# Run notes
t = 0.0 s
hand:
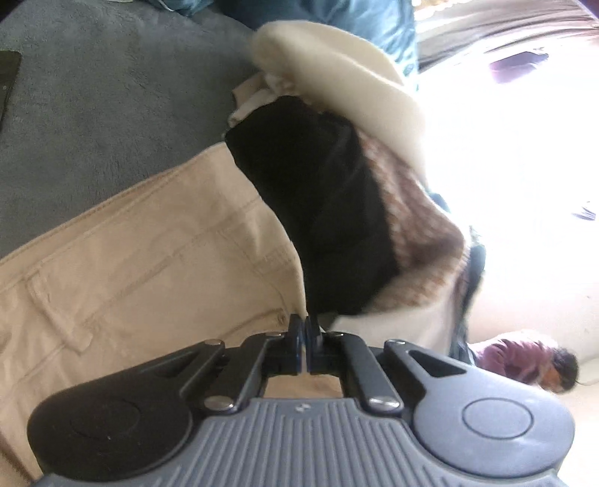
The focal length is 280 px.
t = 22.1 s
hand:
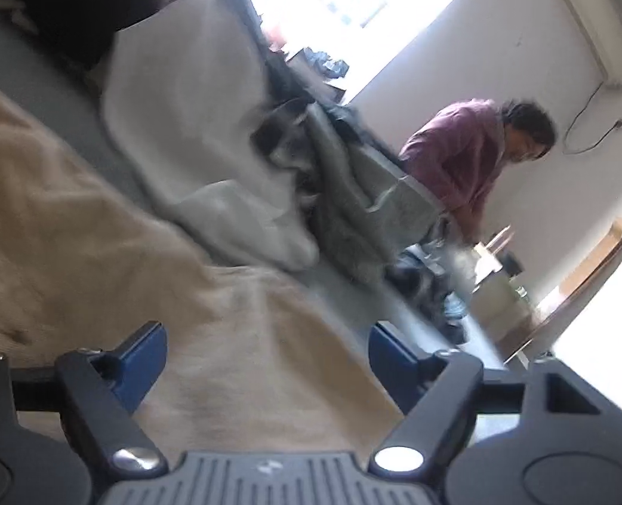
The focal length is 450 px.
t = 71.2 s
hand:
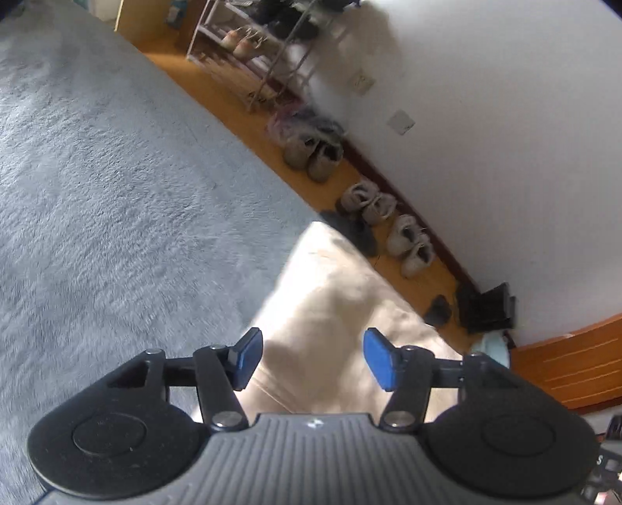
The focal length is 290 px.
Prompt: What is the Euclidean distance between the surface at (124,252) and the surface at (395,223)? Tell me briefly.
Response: 111.3 cm

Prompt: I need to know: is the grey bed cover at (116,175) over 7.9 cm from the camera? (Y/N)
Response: Y

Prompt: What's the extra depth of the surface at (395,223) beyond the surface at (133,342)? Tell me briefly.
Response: Something like 101.8 cm.

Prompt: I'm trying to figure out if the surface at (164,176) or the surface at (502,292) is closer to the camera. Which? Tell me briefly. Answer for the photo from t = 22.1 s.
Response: The surface at (164,176), it seems.

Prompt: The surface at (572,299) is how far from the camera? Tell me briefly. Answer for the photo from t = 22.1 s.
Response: Roughly 197.1 cm from the viewpoint.

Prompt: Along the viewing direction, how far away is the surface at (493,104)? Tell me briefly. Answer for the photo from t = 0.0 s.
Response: I'd estimate 140.0 cm.

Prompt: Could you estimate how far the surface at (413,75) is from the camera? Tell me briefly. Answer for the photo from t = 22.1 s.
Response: Somewhere near 215.1 cm.

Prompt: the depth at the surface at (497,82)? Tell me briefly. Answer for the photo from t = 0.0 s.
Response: Roughly 132.3 cm from the viewpoint.

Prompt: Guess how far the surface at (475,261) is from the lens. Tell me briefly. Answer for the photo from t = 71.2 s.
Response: The surface at (475,261) sits about 123.2 cm away.

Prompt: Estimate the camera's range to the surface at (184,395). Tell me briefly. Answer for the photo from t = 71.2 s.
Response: 15.5 cm, roughly.

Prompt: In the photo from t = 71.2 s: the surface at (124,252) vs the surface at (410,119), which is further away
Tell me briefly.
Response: The surface at (410,119), it's more distant.

